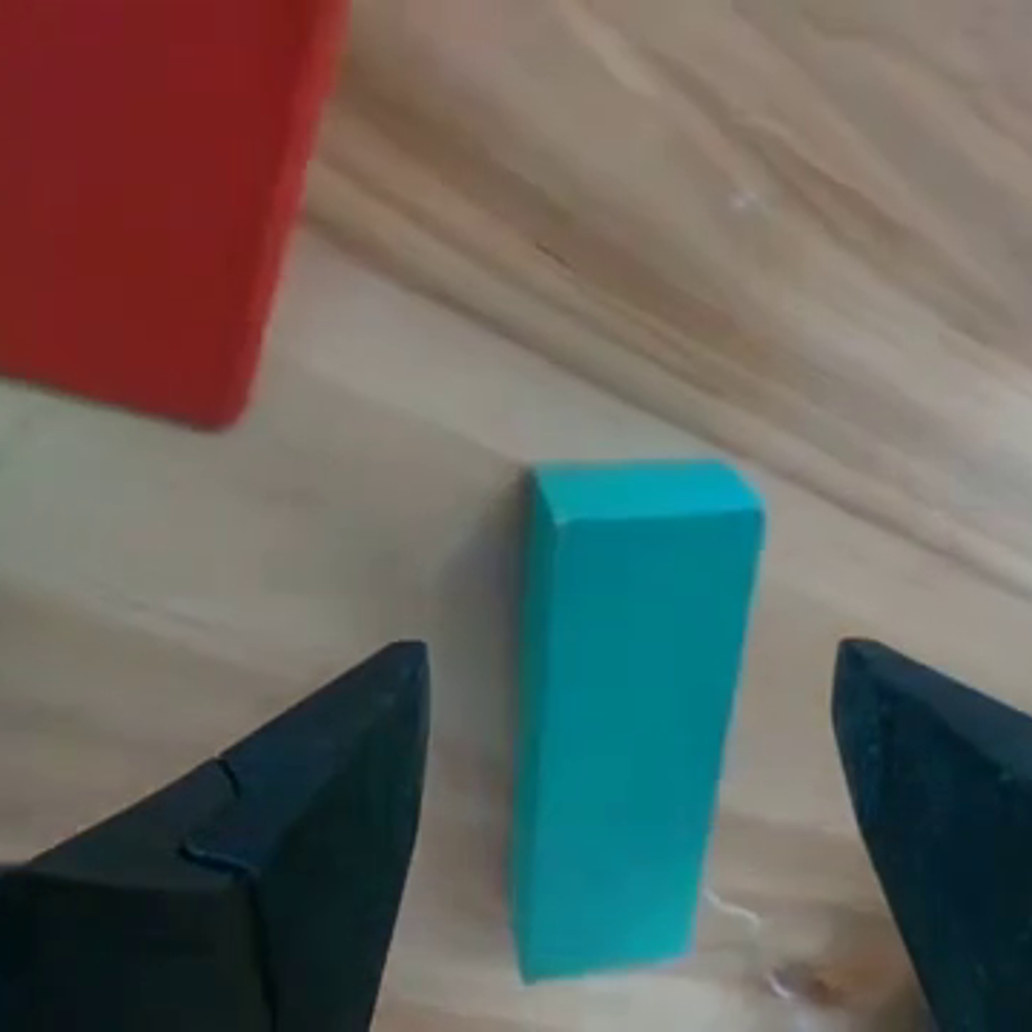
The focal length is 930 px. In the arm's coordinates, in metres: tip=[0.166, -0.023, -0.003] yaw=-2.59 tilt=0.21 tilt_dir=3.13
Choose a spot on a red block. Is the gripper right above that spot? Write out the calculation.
Red block: pixel (118, 113)
Spot straight below the gripper: (644, 675)
Gap right in the picture ≈ -0.047 m
Gap up in the picture ≈ 0.061 m
Picture right, in the arm's axes = (cos(yaw), sin(yaw)) = (cos(-2.59), sin(-2.59)) = (-0.852, -0.524)
Picture up, in the arm's axes = (-sin(yaw), cos(yaw)) = (0.524, -0.852)
Move = gap right · picture right + gap up · picture up = -0.047 · (-0.852, -0.524) + 0.061 · (0.524, -0.852) = (0.072, -0.027) m
Target = tip + move = (0.166, -0.023) + (0.072, -0.027) = (0.238, -0.050) m
Length of the move = √(0.072² + (-0.027)²) = 0.077 m
Lined up (within 0.02 m)? 0.077 ≥ 0.02, so no
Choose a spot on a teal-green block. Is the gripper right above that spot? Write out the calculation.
Teal-green block: pixel (646, 528)
Spot straight below the gripper: (644, 675)
Gap right in the picture ≈ -0.001 m
Gap up in the picture ≈ 0.019 m
Picture right, in the arm's axes = (cos(yaw), sin(yaw)) = (cos(-2.59), sin(-2.59)) = (-0.852, -0.524)
Picture up, in the arm's axes = (-sin(yaw), cos(yaw)) = (0.524, -0.852)
Move = gap right · picture right + gap up · picture up = -0.001 · (-0.852, -0.524) + 0.019 · (0.524, -0.852) = (0.011, -0.016) m
Target = tip + move = (0.166, -0.023) + (0.011, -0.016) = (0.177, -0.039) m
Length of the move = √(0.011² + (-0.016)²) = 0.019 m
Lined up (within 0.02 m)? 0.019 < 0.02, so yes
